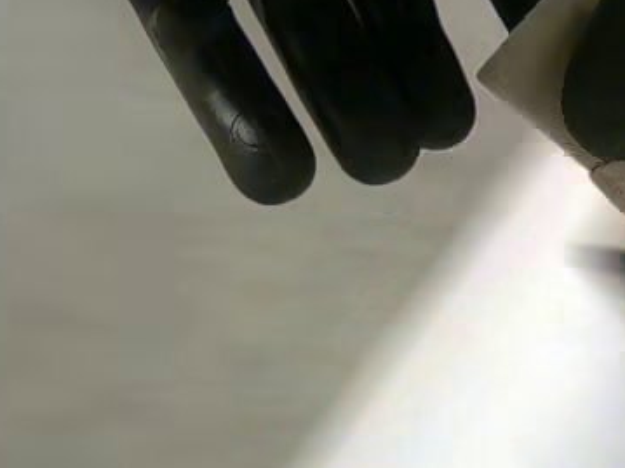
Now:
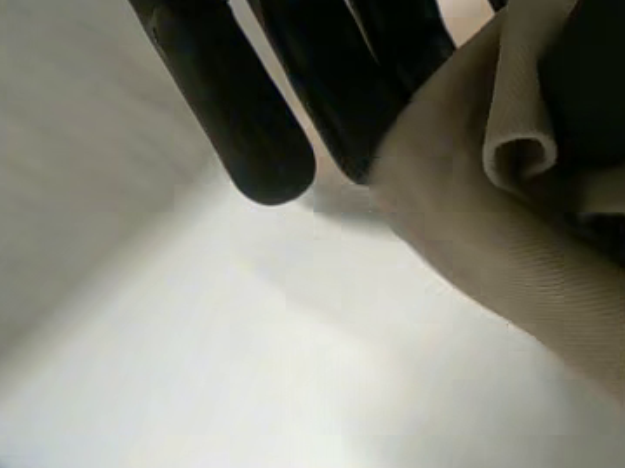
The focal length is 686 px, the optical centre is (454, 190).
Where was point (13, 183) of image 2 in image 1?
[261, 263]
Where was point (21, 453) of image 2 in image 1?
out of view
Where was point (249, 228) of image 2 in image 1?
[531, 279]
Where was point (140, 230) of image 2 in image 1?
[390, 295]
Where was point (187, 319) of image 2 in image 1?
[491, 401]
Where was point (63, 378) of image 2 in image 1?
out of view
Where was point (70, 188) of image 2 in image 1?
[316, 260]
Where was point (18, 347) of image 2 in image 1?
[289, 438]
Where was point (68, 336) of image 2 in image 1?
[337, 421]
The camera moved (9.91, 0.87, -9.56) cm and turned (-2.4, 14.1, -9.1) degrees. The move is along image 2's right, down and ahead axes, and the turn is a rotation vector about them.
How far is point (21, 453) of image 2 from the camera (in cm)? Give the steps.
Match in image 1: out of view, so can't triangulate
Depth ≈ 49.9 cm
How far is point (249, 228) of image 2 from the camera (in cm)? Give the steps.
Match in image 1: (531, 279)
Lens distortion: small
Without the rotation = (531, 279) rotated by (2.4, -14.1, 9.1) degrees = (349, 248)
Shift in x = 349 − 249 = 100 px
Pixels from centre = 349 − 454 = -105 px
Depth = (focal length × move right − pixels from centre × move ahead) / shift = (686 × 9.91 − (-105) × (-9.56)) / 100 = (6798.26 − 1003.8) / 100 = 5794.46 / 100 = 57.9 cm
